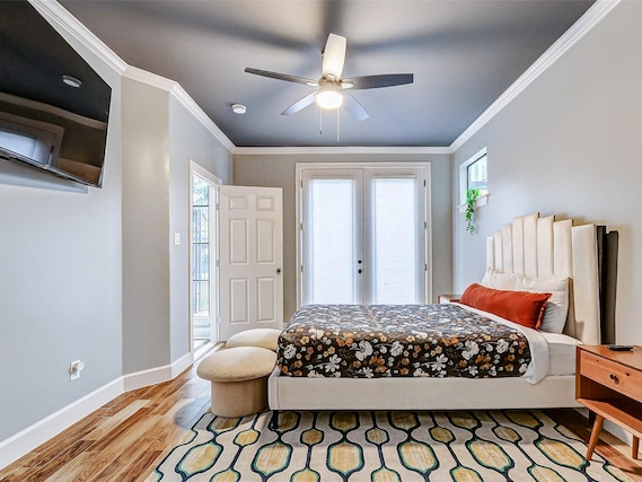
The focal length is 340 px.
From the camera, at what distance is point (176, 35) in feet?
7.62

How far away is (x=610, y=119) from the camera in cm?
209

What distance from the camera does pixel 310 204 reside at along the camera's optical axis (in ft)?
16.3

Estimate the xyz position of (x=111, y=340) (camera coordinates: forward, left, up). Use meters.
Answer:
(2.57, 1.63, -0.77)

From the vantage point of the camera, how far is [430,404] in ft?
6.95

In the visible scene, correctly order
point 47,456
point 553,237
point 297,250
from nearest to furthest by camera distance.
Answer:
point 47,456 → point 553,237 → point 297,250

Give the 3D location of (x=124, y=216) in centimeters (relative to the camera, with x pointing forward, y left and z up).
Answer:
(274, 162, 21)

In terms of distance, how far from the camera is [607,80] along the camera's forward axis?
211 centimetres

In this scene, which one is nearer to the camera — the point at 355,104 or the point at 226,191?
the point at 355,104

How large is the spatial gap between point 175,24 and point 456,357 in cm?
279

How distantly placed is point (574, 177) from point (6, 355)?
3.67 metres

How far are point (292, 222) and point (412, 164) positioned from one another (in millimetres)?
1938

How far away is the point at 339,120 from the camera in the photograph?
3.91m

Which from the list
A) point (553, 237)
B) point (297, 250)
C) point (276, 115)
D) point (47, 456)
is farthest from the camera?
point (297, 250)

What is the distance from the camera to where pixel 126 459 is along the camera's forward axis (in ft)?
5.99

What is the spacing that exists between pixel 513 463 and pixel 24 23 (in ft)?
10.8

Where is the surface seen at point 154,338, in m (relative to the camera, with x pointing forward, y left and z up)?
(2.89, 1.45, -0.84)

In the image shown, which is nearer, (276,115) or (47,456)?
(47,456)

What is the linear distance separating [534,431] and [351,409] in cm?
113

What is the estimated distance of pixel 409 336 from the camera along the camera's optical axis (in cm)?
214

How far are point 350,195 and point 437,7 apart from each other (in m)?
2.97

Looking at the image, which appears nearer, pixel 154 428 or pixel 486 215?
pixel 154 428

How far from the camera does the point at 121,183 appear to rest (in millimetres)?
2715
